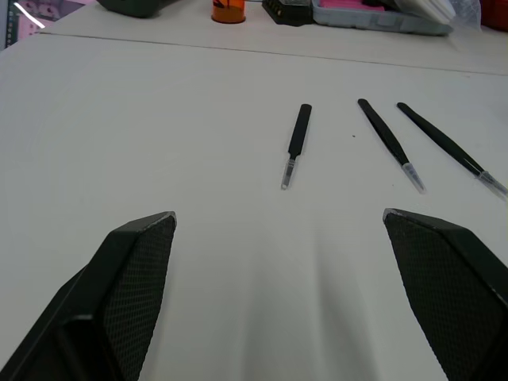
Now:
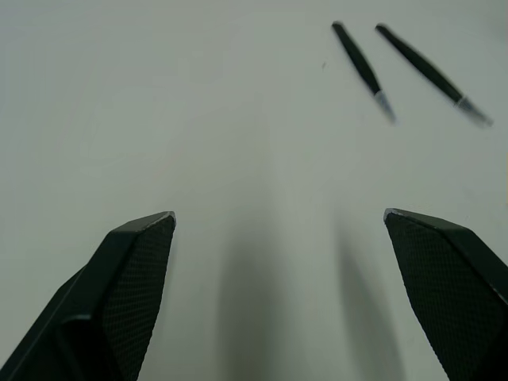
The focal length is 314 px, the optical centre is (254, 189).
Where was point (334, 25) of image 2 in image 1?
[359, 102]
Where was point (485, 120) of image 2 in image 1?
[506, 193]
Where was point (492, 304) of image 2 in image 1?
on the gripper
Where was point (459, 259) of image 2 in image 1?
on the gripper
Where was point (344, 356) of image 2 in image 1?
out of view
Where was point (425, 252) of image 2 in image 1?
on the gripper
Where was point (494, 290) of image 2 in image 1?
on the gripper
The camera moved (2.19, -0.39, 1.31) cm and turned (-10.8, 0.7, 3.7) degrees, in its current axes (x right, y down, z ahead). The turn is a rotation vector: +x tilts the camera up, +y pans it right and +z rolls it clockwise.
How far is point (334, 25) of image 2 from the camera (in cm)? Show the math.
Same point in image 1: (359, 102)
Lens distortion: small
Corrected for the turn = (359, 102) rotated by (10.8, -0.7, -3.7) degrees = (354, 27)
Parallax in x = 354 - 334 = 20 px
Pixels from centre = 354 - 254 = 100 px
Depth = (focal length * move right - pixels from centre * move ahead) / parallax = (314 * 2.19 - 100 * 1.31) / 20 = (687.66 - 131) / 20 = 556.66 / 20 = 27.8 cm
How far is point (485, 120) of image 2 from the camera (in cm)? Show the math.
Same point in image 1: (506, 193)
Lens distortion: small
Corrected for the turn = (506, 193) rotated by (10.8, -0.7, -3.7) degrees = (503, 117)
Parallax in x = 503 - 485 = 18 px
Pixels from centre = 503 - 254 = 249 px
Depth = (focal length * move right - pixels from centre * move ahead) / parallax = (314 * 2.19 - 249 * 1.31) / 18 = (687.66 - 326.19) / 18 = 361.47 / 18 = 20.1 cm
